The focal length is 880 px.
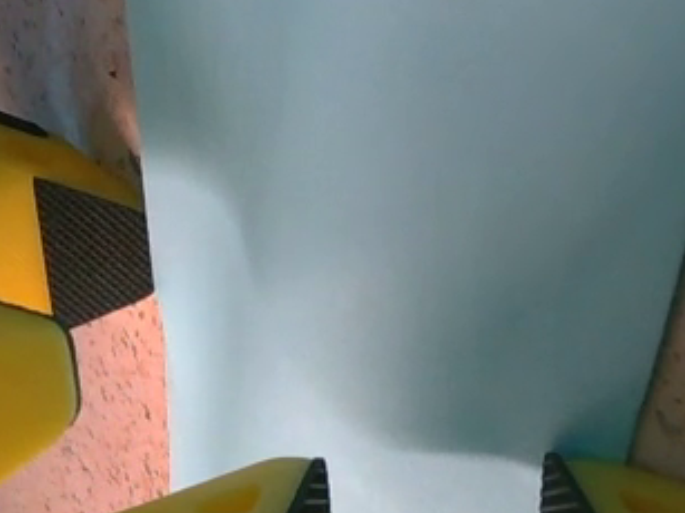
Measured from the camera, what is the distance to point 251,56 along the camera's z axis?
0.117m

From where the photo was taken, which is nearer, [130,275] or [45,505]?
[130,275]

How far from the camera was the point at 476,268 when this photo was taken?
95 millimetres

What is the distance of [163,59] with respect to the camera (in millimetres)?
136

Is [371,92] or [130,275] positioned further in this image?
[130,275]

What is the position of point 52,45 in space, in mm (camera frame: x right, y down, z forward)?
(-57, -41, 173)

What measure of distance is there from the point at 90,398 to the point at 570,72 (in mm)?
175

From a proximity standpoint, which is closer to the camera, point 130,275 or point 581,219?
point 581,219

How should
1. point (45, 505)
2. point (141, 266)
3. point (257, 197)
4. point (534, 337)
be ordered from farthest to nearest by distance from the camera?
point (45, 505)
point (141, 266)
point (257, 197)
point (534, 337)

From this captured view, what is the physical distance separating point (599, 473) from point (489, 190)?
30 mm

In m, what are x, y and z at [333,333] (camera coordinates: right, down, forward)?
(-0.001, 0.010, 0.121)

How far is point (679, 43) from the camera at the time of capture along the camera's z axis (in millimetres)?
67

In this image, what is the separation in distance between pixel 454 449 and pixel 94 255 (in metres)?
0.079

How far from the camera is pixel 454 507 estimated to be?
0.113m

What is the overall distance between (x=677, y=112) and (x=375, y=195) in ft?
0.140

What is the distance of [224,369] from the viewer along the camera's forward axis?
0.154 meters

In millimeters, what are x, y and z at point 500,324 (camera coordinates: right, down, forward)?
(17, 7, 95)

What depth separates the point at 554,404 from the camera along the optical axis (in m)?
0.092

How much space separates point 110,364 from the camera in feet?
0.667

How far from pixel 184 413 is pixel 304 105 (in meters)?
0.086

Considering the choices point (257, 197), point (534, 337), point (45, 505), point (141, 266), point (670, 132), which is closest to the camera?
point (670, 132)

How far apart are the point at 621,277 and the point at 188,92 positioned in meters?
0.078

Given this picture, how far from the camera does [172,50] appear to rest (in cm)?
13.3
